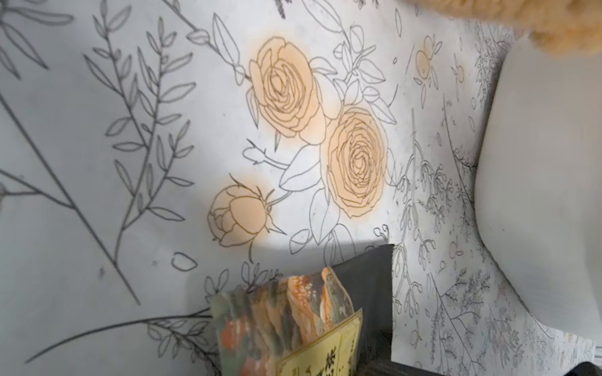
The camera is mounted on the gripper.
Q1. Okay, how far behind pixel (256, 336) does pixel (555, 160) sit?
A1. 8.6 cm

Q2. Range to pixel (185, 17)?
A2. 8.7 cm

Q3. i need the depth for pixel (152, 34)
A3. 8.1 cm

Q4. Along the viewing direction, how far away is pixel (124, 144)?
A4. 7.6 cm

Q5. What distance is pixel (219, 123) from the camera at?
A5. 9.3 cm

